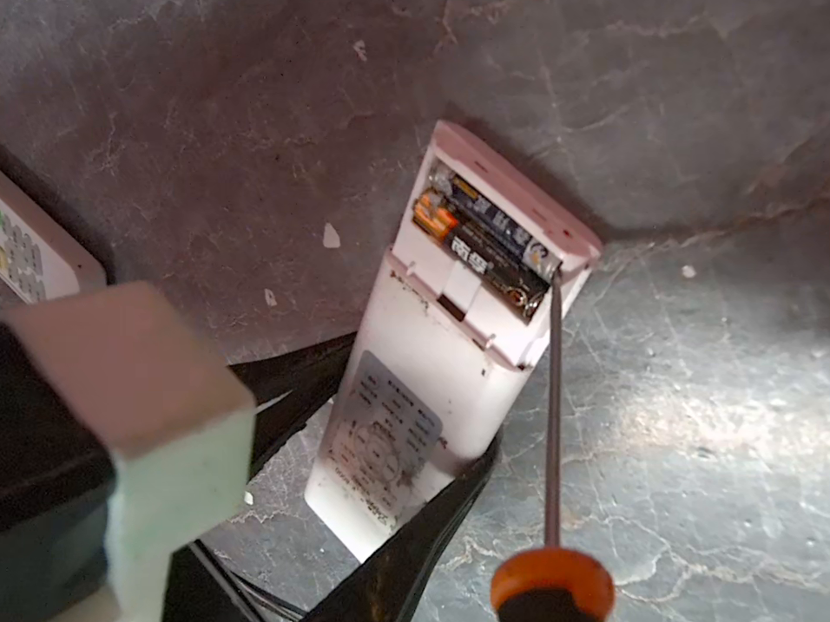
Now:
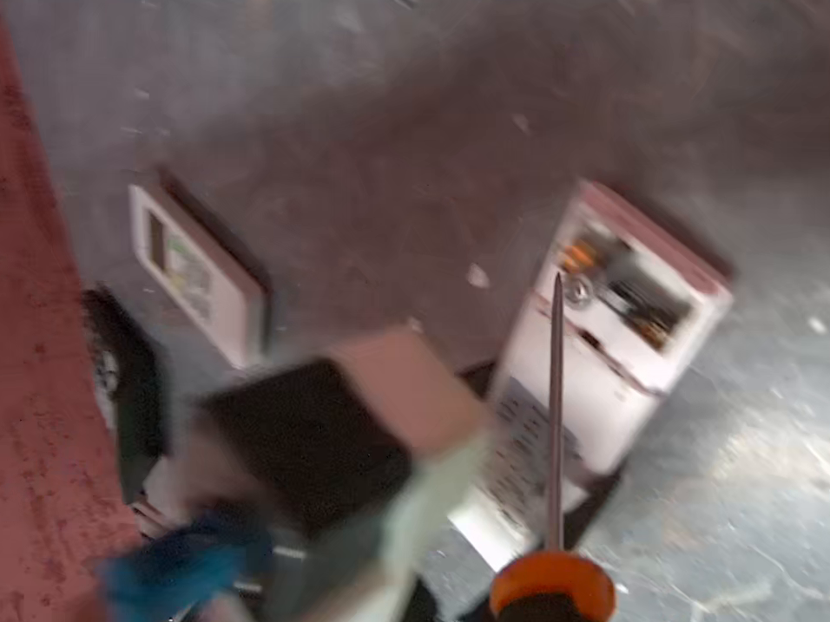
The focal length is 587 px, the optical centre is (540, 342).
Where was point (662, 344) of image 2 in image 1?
[523, 307]
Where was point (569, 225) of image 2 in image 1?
[421, 172]
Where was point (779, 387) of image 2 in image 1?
[653, 345]
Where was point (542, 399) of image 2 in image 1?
[401, 375]
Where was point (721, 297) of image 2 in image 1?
[586, 245]
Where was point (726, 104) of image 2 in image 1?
[577, 15]
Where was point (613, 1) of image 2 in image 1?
out of view
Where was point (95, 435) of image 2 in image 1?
out of view
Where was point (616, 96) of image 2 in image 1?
[459, 12]
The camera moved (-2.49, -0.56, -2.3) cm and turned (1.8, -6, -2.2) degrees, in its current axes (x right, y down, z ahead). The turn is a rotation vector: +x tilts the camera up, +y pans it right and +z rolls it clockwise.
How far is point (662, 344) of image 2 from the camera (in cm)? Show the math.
In image 1: (523, 307)
Lens distortion: small
Without the rotation = (523, 307) rotated by (-1.8, 6, 2.2) degrees = (586, 326)
Parallax in x = 586 - 662 = -76 px
Pixels from centre = 586 - 540 = 46 px
Depth = (focal length * move right - pixels from centre * move ahead) / parallax = (587 * (-2.49) - 46 * (-2.3)) / (-76) = (-1461.63 - (-105.8)) / (-76) = -1355.83 / (-76) = 17.8 cm
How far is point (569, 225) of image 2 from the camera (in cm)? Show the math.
In image 1: (421, 172)
Lens distortion: small, but non-square pixels can throw off triangulation
Depth by eye ≈ 18.7 cm
